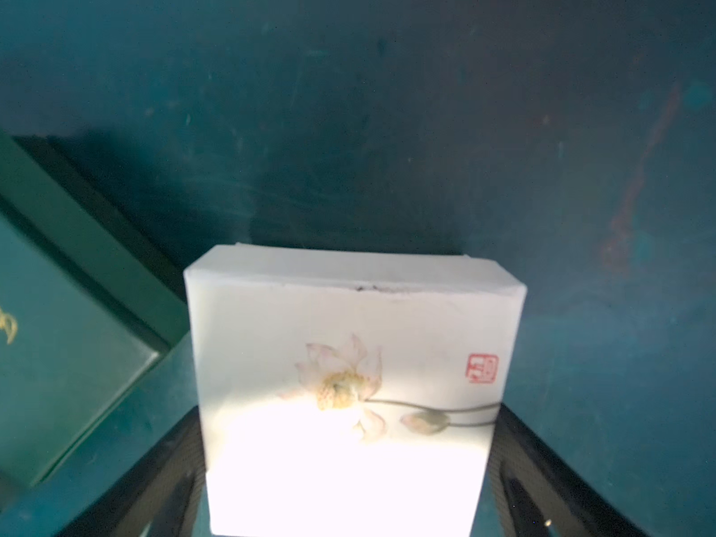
Is the surface at x=608, y=399 located more distant from the camera compared to the dark green jewelry box at x=2, y=302?
[A] Yes
[B] No
=> A
Report the depth value at the surface at x=392, y=229.
[A] 11 cm
[B] 1 cm
[C] 2 cm
[D] 5 cm
=> A
What's the depth to the surface at x=132, y=28?
[A] 5 cm
[B] 30 cm
[C] 9 cm
[D] 16 cm
=> C
In this image, is the surface at x=641, y=238 over 7 cm away from the camera?
[A] Yes
[B] No
=> A
Find the distance between the surface at x=139, y=271 and the camera.
[A] 5 cm
[B] 9 cm
=> B
What's the distance to the surface at x=123, y=96 from the camera position?
[A] 5 cm
[B] 10 cm
=> B
